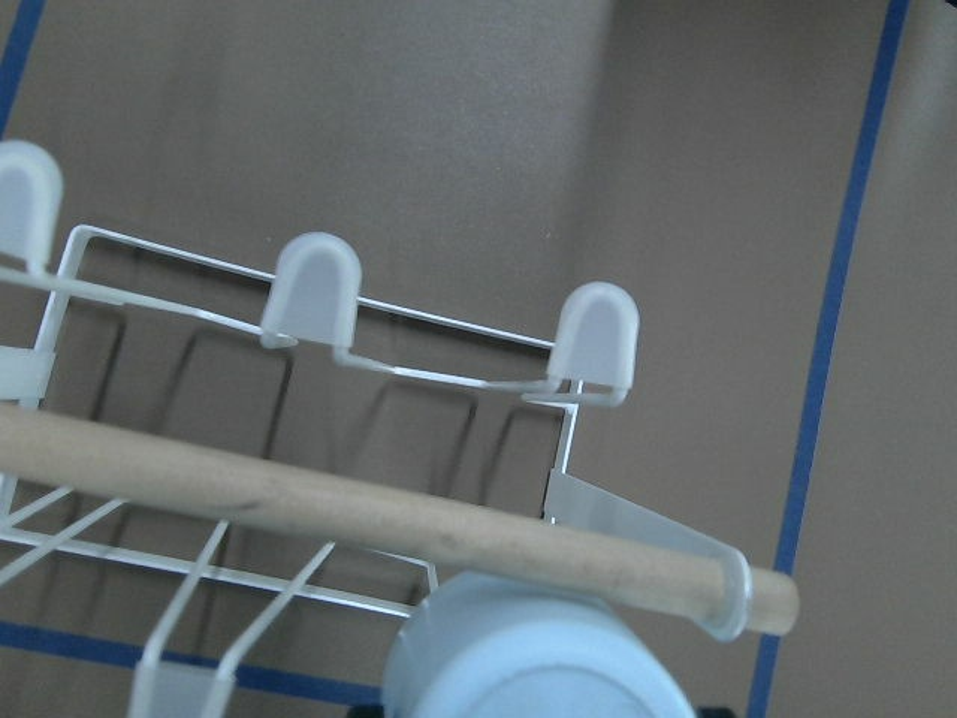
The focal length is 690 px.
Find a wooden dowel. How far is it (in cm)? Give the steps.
Pixel: (51, 449)
Opposite edges: (352, 545), (365, 482)
Span in pixels = √((365 - 352)² + (545 - 482)²) = 64 px
Physical span ≈ 1.3 cm
Depth = focal length · physical span / span in pixels = 690 · 1.3 / 64 = 14.0 cm
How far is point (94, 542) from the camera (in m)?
0.290
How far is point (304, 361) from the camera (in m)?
0.308
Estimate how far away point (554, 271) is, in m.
0.329
